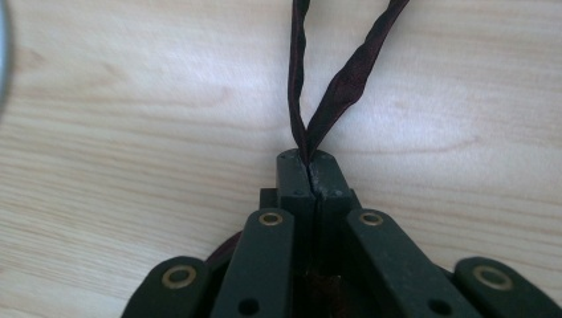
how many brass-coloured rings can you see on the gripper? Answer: There are four brass-coloured rings.
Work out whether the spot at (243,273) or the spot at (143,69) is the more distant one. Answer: spot at (143,69)
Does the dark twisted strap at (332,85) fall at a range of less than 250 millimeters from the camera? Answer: yes
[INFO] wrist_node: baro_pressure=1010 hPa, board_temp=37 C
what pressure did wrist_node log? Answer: It logged 1010 hPa.
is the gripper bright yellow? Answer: no, it's dark, nearly black
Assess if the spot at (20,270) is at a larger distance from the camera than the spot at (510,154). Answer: yes
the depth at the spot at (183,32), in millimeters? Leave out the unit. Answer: 119
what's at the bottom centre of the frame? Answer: a dark two-fingered gripper
